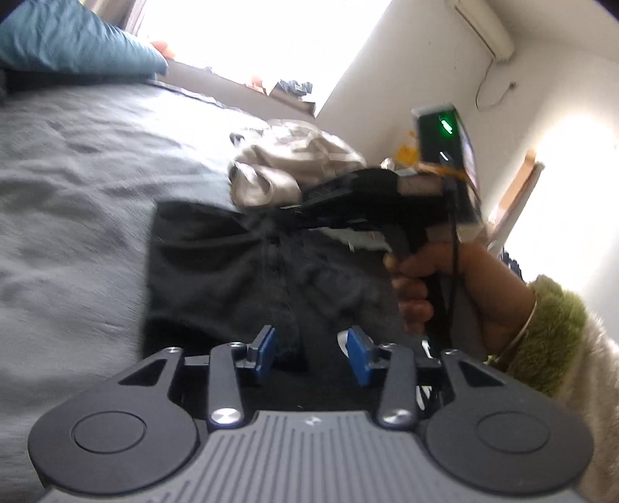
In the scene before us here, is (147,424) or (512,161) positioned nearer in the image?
(147,424)

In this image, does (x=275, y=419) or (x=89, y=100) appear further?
(x=89, y=100)

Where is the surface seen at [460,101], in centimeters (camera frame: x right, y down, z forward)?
(129.6, -141.8, 198.0)

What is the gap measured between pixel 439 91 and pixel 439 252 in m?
2.409

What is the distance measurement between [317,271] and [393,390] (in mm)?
223

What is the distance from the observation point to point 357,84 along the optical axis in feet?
5.802

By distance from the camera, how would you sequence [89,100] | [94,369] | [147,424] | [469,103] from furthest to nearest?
1. [469,103]
2. [89,100]
3. [94,369]
4. [147,424]

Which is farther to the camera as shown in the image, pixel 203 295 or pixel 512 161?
pixel 512 161

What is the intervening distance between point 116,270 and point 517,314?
29.0cm

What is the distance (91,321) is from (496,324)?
27.5 cm

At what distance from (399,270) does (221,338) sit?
5.60 inches

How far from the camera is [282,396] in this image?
0.507 ft

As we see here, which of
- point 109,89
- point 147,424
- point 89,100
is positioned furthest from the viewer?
point 109,89

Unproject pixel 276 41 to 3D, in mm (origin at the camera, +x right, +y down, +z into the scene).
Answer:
(-296, -1851, 1858)

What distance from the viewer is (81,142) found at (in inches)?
10.64

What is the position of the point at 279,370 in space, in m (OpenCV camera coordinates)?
(-0.020, 0.066, 0.170)

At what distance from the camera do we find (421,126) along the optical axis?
0.208 m

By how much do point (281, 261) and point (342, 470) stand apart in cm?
23.5

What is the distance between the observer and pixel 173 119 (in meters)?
0.539

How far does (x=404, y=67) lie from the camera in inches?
68.40

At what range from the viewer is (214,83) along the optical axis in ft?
4.974

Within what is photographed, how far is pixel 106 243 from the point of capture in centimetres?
17.8

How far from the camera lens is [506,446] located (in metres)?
0.042
